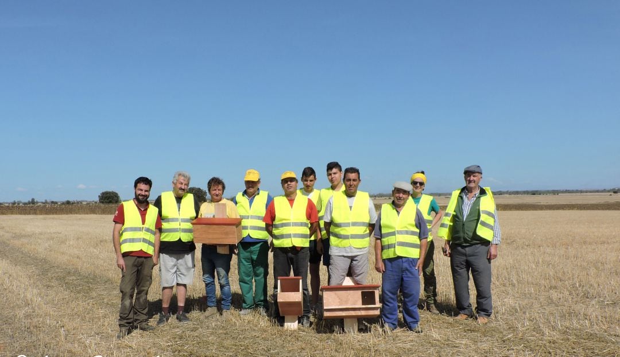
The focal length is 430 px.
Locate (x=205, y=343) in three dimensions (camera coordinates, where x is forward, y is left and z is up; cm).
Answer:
(621, 151, -238)

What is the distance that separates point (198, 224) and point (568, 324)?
601cm

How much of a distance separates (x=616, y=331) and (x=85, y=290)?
1023 centimetres

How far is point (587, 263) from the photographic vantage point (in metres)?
12.2

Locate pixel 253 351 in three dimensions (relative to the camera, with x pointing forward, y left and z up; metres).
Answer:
(5.88, 0.77, -2.37)

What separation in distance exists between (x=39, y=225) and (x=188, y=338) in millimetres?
30551

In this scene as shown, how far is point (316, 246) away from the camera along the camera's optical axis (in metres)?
7.60

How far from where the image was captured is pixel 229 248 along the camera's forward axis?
7379mm

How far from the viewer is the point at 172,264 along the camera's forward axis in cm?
733

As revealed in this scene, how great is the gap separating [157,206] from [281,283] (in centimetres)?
245

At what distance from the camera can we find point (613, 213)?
43156mm

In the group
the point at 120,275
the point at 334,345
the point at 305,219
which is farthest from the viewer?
the point at 120,275

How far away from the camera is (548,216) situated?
38531 mm

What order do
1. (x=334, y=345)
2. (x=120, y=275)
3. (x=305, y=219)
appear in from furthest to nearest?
(x=120, y=275), (x=305, y=219), (x=334, y=345)

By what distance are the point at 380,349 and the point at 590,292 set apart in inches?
220

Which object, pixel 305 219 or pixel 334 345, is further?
pixel 305 219

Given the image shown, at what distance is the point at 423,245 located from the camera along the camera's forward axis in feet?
22.2

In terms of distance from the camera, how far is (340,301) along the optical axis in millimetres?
6406

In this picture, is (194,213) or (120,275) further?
(120,275)

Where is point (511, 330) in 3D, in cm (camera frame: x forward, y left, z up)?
(655, -307, -232)

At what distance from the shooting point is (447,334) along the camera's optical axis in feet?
21.1

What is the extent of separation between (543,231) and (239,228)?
21.1 m

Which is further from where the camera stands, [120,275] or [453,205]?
[120,275]
